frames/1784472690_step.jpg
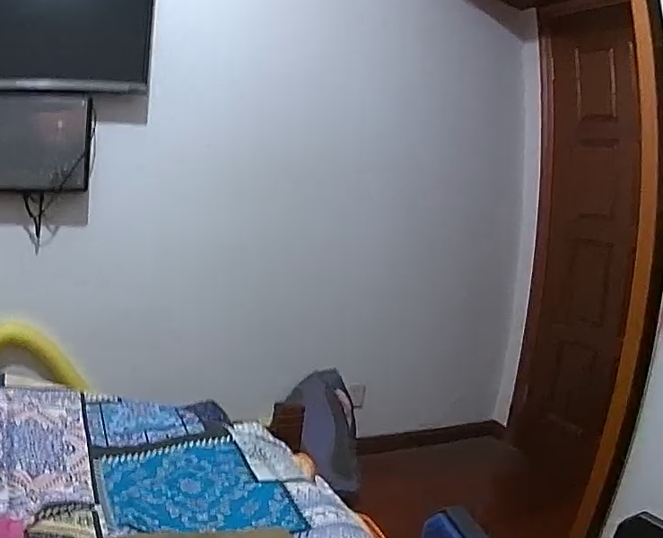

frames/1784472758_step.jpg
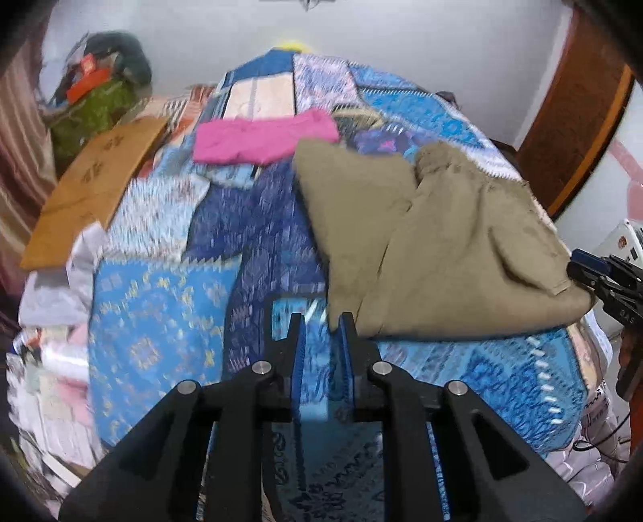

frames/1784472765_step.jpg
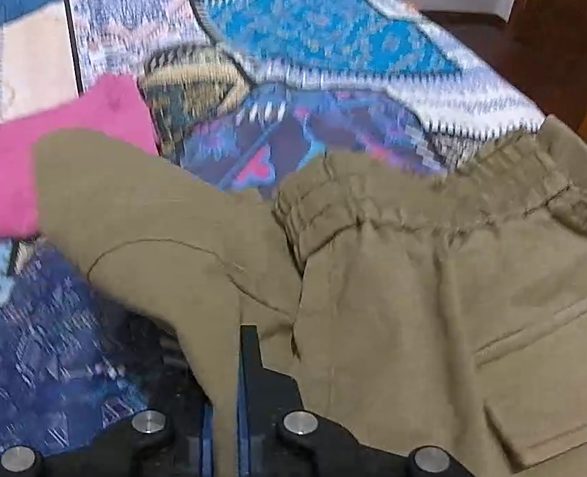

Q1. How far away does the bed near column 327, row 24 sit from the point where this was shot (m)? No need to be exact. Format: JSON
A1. {"result_m": 0.5}

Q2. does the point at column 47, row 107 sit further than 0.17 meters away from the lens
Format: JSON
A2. {"result": true}

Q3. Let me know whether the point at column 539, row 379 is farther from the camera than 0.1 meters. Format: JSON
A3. {"result": true}

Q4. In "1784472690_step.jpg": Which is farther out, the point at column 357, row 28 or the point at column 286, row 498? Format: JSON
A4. {"result": "point at column 357, row 28"}

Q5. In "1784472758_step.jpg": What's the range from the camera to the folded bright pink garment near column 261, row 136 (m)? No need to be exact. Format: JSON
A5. {"result_m": 0.4}

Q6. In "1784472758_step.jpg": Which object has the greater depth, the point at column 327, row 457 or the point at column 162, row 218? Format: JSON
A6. {"result": "point at column 162, row 218"}

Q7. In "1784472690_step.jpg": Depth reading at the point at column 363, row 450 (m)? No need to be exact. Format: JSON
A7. {"result_m": 2.2}

